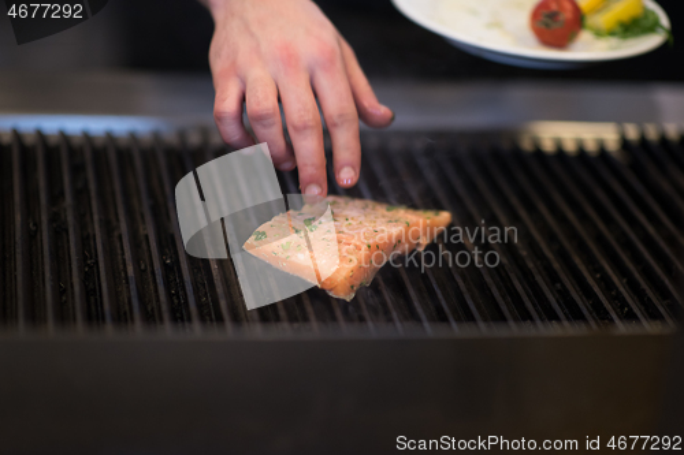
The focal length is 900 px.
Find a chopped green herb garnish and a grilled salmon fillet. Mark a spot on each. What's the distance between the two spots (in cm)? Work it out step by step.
Chopped green herb garnish: pixel (636, 28), depth ≈ 66.9 cm
Grilled salmon fillet: pixel (342, 239), depth ≈ 56.7 cm
Difference in the image plane ≈ 26.8 cm
Depth difference = 66.9 - 56.7 = 10.2 cm
Straight-line distance = √(difference in the image plane² + depth difference²) = √(26.8² + 10.2²) = 28.7 cm
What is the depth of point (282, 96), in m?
0.52
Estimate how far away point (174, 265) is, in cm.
54.9
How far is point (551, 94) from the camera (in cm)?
72.1
